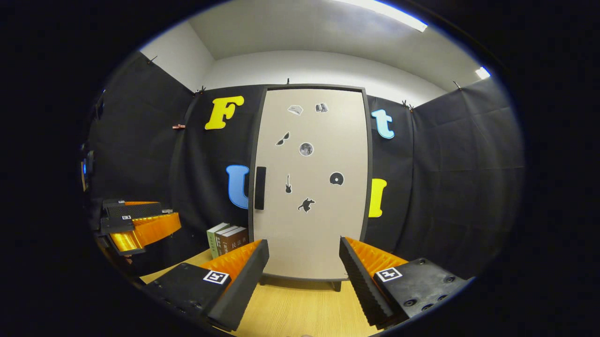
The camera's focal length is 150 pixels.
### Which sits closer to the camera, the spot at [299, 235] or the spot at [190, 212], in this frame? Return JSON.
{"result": "spot at [299, 235]"}

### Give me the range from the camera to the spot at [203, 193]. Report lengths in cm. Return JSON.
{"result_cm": 94.4}

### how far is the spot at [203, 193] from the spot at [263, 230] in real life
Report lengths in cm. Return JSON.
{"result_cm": 79.9}

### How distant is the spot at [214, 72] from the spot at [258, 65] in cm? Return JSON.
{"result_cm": 51.1}

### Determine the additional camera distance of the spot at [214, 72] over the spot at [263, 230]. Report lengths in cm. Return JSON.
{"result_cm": 63.2}

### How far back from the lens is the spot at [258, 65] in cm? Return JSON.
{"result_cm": 106.7}

